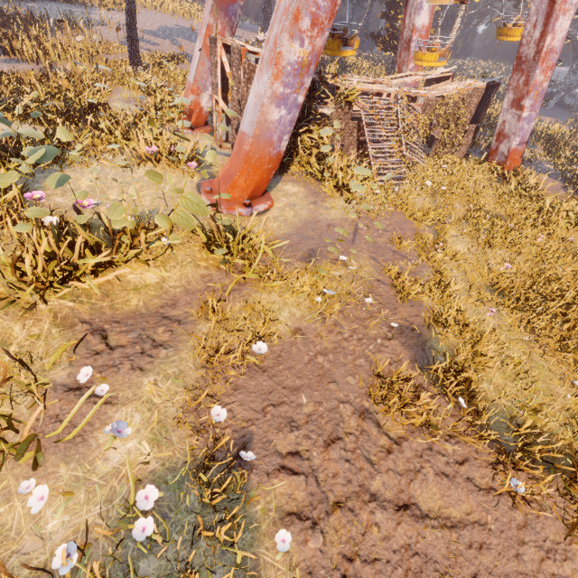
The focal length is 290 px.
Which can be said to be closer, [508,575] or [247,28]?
[508,575]

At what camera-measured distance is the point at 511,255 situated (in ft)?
33.6

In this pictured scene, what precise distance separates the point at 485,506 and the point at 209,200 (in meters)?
9.73

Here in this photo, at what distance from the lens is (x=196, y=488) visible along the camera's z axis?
3.68 meters

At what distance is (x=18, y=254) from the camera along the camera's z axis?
5742 millimetres

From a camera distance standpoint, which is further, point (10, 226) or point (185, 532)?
point (10, 226)

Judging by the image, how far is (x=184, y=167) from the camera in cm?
1078

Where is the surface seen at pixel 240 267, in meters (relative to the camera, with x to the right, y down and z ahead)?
(-1.18, -0.52, 7.06)

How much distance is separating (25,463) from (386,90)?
1591 centimetres

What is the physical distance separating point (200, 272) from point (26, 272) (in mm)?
3252

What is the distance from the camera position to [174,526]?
334cm

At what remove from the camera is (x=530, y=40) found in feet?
39.4

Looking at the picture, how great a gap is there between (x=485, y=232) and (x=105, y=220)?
12.7 m

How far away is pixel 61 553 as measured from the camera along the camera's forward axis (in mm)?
2744

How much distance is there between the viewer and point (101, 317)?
224 inches

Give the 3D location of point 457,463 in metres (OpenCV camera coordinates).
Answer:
(2.64, 2.74, 4.53)

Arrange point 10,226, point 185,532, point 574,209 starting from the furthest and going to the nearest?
point 574,209
point 10,226
point 185,532

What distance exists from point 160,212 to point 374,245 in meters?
6.35

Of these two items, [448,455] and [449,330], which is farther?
[449,330]

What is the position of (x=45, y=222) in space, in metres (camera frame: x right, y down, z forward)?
(-5.16, -1.41, 6.12)

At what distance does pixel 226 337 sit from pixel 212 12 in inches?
578

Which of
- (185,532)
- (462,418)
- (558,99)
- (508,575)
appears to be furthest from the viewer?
(558,99)

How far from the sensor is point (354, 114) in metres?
13.7
